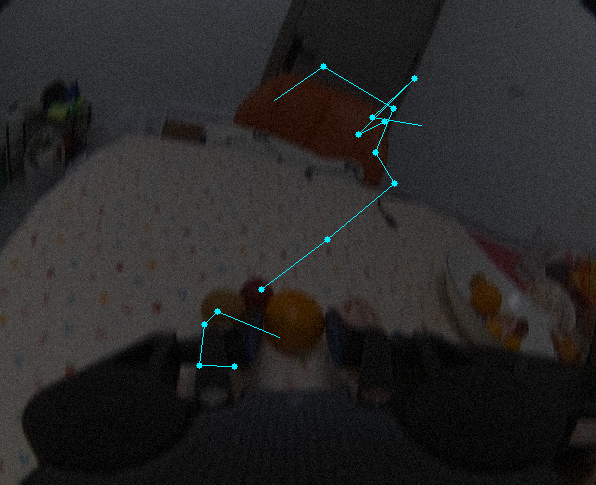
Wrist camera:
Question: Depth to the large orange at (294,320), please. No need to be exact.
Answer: Maybe 15 cm.

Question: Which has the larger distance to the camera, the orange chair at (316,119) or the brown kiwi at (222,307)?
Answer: Looks like the orange chair.

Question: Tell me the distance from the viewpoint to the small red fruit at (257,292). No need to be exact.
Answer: The camera is 18 cm from the small red fruit at (257,292).

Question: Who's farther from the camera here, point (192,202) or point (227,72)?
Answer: The more distant is point (227,72).

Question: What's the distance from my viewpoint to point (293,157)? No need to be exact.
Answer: About 73 cm from the camera.

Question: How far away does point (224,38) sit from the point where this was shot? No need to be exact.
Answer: It's 115 cm away.

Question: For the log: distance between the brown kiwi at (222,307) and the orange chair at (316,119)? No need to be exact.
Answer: 79 cm

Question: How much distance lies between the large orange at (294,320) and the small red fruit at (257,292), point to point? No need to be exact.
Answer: roughly 4 cm

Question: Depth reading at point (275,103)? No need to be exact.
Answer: It's about 76 cm away.

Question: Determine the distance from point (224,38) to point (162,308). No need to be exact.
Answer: Roughly 157 cm.

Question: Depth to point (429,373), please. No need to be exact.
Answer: Roughly 7 cm from the viewpoint.

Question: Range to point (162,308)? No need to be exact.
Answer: 16 cm from the camera.

